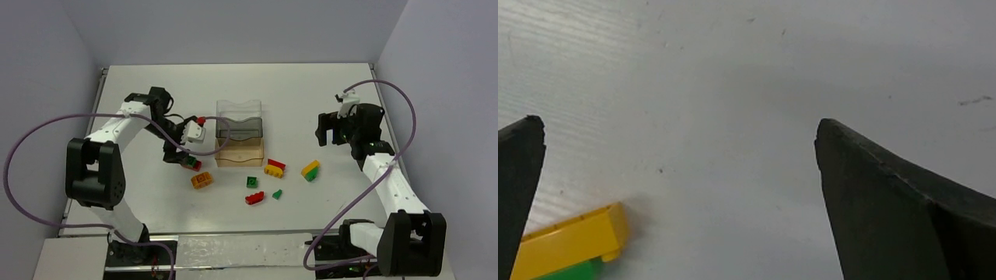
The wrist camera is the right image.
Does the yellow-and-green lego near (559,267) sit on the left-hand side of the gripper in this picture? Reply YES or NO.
YES
